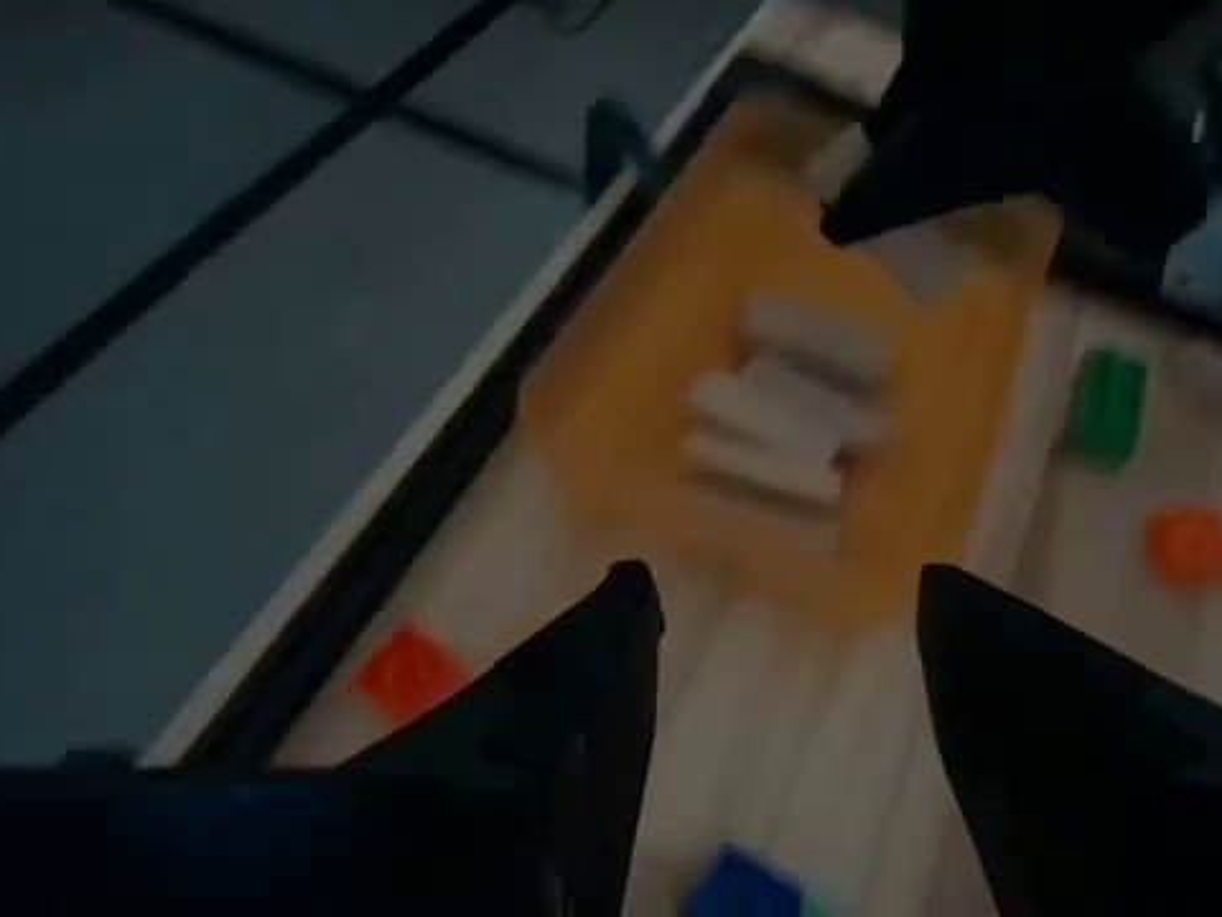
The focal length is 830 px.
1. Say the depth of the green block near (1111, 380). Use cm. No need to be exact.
Its depth is about 44 cm.
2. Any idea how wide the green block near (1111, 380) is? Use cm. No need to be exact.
Best guess: 4 cm.
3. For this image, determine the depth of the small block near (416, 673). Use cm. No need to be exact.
Estimated at 31 cm.
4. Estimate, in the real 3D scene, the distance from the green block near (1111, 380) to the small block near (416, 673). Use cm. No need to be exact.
Just about 37 cm.
